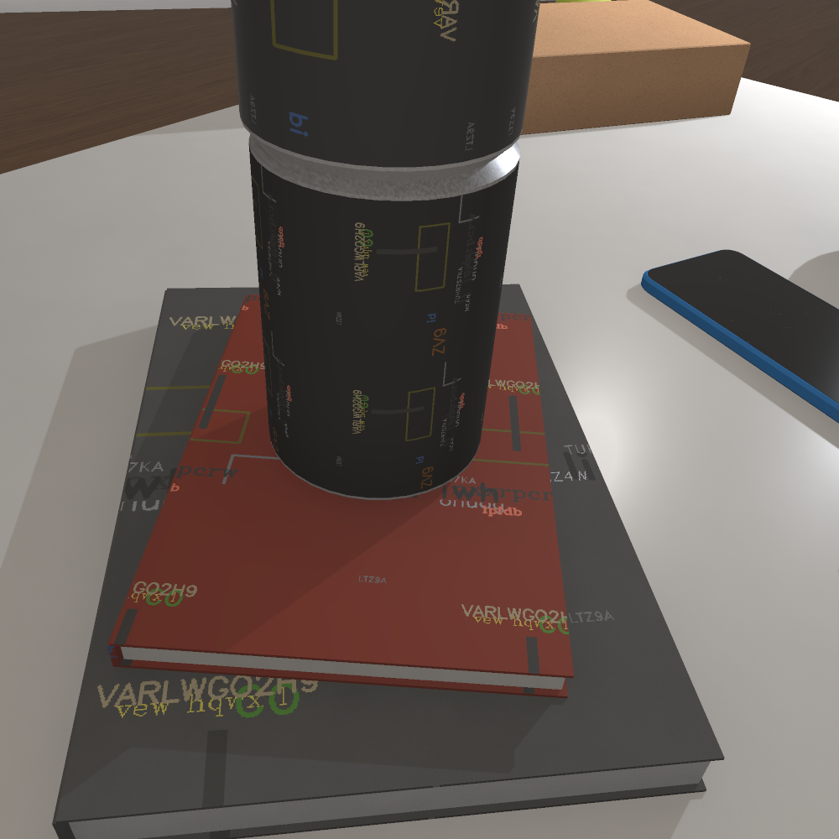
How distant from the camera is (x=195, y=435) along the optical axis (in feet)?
0.946

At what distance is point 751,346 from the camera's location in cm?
39.3

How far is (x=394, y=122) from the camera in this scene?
18.4cm

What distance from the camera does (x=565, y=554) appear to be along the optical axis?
0.270 meters

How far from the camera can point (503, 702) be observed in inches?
8.91

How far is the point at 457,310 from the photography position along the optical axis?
22.7 centimetres

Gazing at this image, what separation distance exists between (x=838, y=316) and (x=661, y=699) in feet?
0.890

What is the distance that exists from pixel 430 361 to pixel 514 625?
78 mm

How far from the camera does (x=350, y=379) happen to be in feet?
0.768

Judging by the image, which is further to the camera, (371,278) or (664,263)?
(664,263)

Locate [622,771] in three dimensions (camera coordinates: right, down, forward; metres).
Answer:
(0.054, 0.093, 0.219)

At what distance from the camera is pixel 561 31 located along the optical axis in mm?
638

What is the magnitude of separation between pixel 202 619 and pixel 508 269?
11.22 inches

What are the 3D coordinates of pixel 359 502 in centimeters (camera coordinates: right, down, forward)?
(-1.9, 2.7, 26.7)

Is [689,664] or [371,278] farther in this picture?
[689,664]

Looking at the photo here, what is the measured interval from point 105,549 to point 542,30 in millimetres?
532

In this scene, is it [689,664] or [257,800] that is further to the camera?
[689,664]

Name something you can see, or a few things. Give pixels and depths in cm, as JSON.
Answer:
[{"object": "box", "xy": [627, 66], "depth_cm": 61.5}, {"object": "book", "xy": [351, 563], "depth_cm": 24.8}]
